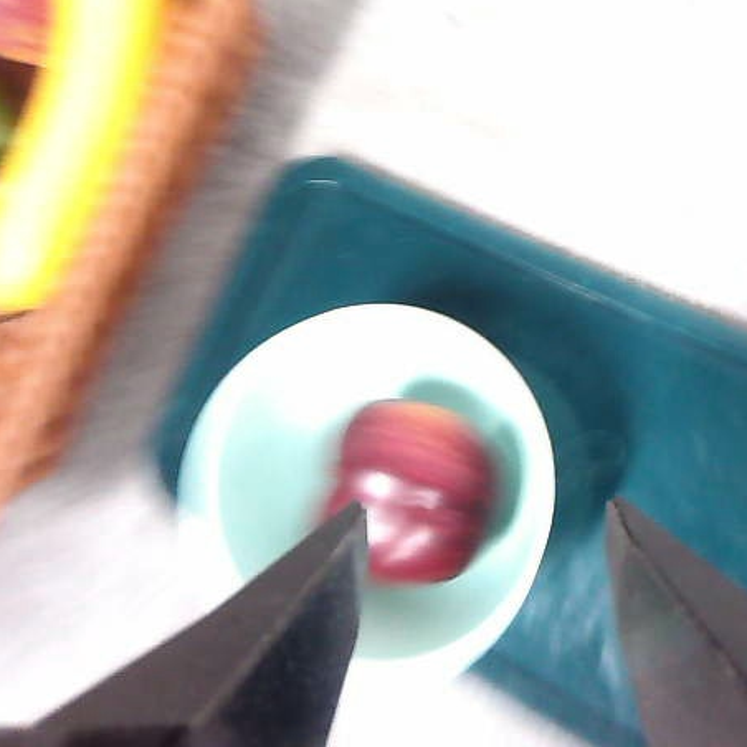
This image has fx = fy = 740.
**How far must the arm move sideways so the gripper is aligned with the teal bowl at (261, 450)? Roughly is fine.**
81 mm left

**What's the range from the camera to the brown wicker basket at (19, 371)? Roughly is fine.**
~270 mm

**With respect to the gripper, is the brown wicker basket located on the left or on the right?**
Left

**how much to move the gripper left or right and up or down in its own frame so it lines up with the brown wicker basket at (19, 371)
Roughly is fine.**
168 mm left, 33 mm down

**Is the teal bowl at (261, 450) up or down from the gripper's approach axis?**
Down

